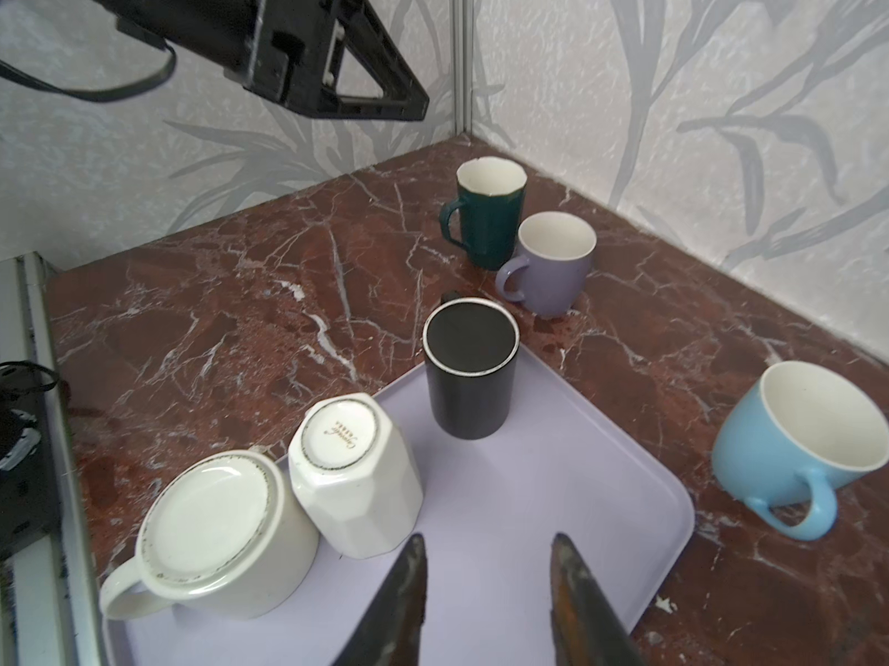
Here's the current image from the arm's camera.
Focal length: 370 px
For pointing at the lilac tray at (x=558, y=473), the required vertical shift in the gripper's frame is down.
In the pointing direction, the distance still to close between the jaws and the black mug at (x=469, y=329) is 22.0 cm.
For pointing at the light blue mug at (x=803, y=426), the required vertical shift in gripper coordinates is down.
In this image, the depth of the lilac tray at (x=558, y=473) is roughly 33.7 cm.
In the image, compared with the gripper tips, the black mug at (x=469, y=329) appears higher.
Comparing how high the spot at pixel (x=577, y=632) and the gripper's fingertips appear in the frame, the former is lower.
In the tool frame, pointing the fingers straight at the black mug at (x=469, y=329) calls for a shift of 1.5 cm to the left and 4.8 cm down.
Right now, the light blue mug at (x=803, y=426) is 34.1 cm from the gripper tips.
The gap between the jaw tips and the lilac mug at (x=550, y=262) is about 33.5 cm.
